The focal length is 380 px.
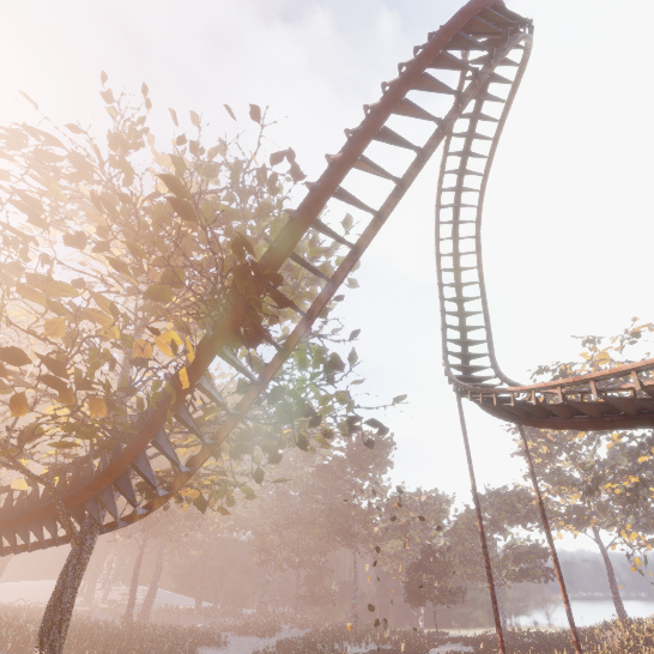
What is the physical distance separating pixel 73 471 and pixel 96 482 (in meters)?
2.65

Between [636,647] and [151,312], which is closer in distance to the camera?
[151,312]

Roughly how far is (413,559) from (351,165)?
69.2m

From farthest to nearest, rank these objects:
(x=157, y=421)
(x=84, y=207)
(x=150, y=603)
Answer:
1. (x=150, y=603)
2. (x=84, y=207)
3. (x=157, y=421)

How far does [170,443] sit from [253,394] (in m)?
2.44

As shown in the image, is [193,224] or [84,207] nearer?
[193,224]

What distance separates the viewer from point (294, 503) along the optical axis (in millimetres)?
75413

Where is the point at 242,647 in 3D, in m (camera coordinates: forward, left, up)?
(43.12, 8.98, -34.56)

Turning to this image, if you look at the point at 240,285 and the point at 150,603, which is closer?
the point at 240,285

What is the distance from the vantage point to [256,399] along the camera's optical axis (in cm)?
904

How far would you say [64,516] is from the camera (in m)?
10.2

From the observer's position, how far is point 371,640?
44.3 metres

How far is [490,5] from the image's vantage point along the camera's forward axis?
10321mm

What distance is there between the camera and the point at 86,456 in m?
12.2

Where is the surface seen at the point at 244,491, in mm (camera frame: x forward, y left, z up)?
(16711, 3427, -6953)

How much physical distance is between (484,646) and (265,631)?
1076 inches

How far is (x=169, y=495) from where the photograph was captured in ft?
32.1

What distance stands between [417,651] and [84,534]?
132 ft

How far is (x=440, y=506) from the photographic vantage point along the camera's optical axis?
66.0 meters

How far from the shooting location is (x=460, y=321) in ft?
63.9

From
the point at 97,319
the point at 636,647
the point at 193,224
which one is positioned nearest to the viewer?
the point at 97,319

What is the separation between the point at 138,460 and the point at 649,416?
11.5 meters

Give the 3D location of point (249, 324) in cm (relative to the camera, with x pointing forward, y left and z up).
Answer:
(859, 168, 8)
